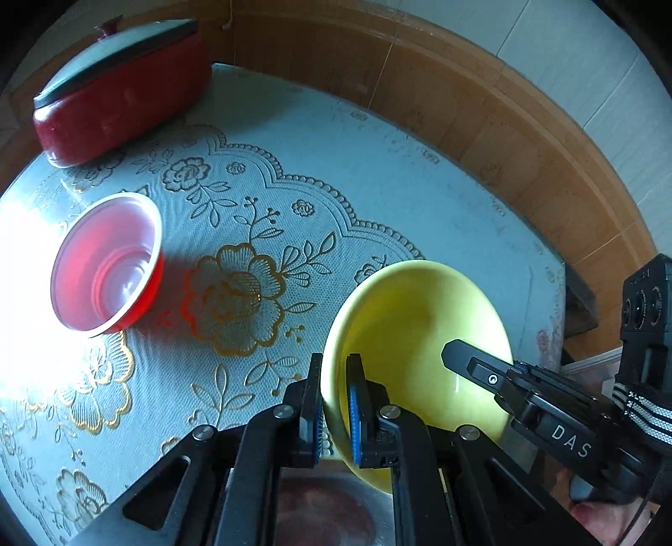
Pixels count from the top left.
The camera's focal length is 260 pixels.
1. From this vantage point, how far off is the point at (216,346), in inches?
6.9 inches
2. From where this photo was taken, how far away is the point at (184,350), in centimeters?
16.8 centimeters
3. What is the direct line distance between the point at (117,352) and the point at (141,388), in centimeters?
3.7 centimeters
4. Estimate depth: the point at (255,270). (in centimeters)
20.3 centimeters
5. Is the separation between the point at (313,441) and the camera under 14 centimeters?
Yes
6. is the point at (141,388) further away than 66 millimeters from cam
Yes
